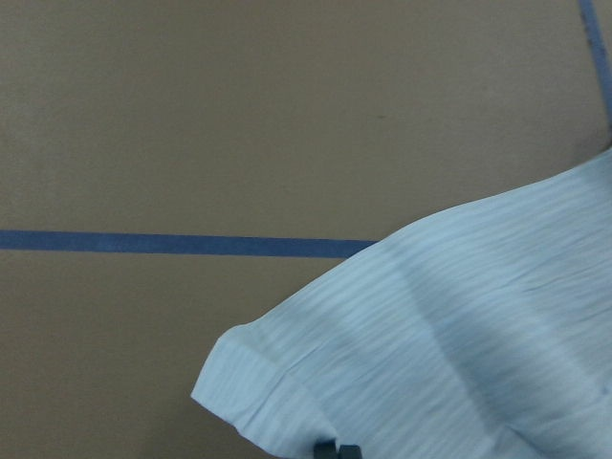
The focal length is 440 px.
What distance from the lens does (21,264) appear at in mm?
206

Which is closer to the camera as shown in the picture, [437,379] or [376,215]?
[437,379]

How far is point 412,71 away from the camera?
10.05 inches

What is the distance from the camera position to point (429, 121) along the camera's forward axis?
24.3cm

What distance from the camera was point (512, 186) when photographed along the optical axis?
0.230 meters

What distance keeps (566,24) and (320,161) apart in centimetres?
18.4

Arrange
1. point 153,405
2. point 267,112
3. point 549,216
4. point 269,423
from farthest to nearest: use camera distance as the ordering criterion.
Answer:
1. point 267,112
2. point 549,216
3. point 153,405
4. point 269,423

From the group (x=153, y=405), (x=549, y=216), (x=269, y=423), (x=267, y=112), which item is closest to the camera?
(x=269, y=423)

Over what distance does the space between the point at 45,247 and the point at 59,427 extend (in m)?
0.081

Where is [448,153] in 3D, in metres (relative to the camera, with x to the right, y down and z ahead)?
(0.076, -0.042, 0.236)

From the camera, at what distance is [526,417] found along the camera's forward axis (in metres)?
0.181

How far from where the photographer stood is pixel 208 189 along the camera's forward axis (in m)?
0.223

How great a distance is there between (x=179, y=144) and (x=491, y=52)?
0.189 metres

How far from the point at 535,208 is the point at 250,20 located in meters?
0.192

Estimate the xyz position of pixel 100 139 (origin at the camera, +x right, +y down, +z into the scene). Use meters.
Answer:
(-0.107, -0.048, 0.231)

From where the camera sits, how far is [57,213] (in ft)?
0.706

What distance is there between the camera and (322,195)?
0.224m

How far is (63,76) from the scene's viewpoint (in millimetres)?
245

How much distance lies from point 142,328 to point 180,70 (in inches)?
5.65

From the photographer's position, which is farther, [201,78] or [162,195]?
[201,78]

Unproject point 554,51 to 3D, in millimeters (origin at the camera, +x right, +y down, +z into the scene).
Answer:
(148, -108, 265)

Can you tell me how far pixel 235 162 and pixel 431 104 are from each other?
113mm

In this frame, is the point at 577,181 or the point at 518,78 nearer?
the point at 577,181
